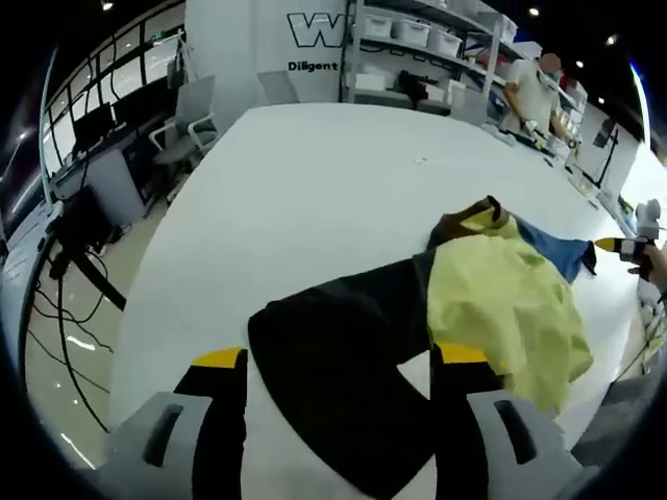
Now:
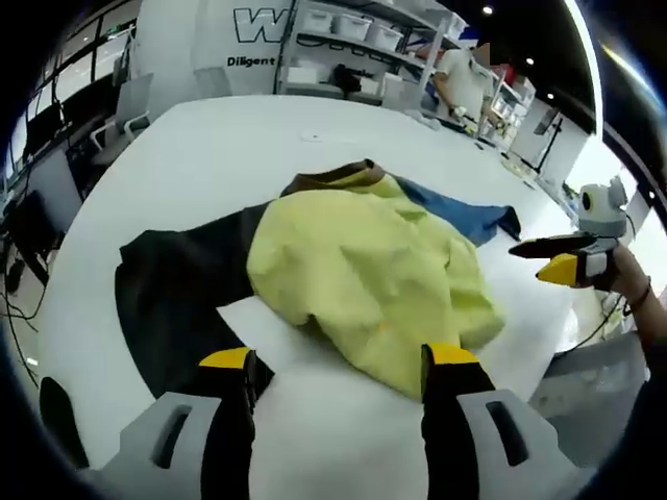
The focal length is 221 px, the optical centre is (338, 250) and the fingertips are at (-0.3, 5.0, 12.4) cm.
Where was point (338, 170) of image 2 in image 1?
[469, 209]
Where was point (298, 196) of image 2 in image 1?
[457, 244]
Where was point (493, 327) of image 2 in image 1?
[584, 365]
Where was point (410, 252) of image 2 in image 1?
[551, 307]
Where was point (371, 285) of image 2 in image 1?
[526, 339]
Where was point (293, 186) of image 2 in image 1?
[441, 229]
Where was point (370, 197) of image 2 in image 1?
[499, 240]
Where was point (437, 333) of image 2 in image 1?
[559, 377]
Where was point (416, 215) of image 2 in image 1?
[535, 260]
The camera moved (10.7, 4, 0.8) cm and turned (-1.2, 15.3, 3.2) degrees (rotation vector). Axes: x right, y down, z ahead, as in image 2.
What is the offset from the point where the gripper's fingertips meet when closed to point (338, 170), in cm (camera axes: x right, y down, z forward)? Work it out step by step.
In image 1: (469, 209)
Lens distortion: too large to triangulate
Depth ≈ 29.6 cm
Right of the camera ≈ 0.0 cm
Down from the camera ≈ -11.3 cm
From the fingertips = (right, down, depth) - fingertips = (0.0, -11.3, 29.6) - (-0.3, 5.0, 12.4) = (0.3, -16.3, 17.2) cm
Between the fingers? no
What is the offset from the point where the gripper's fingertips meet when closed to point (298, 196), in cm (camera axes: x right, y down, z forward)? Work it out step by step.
In image 1: (457, 244)
Lens distortion: too large to triangulate
Depth ≈ 23.1 cm
Right of the camera ≈ -4.3 cm
Down from the camera ≈ -5.9 cm
From the fingertips = (right, down, depth) - fingertips = (-4.3, -5.9, 23.1) - (-0.3, 5.0, 12.4) = (-4.0, -10.9, 10.7) cm
Between the fingers? no
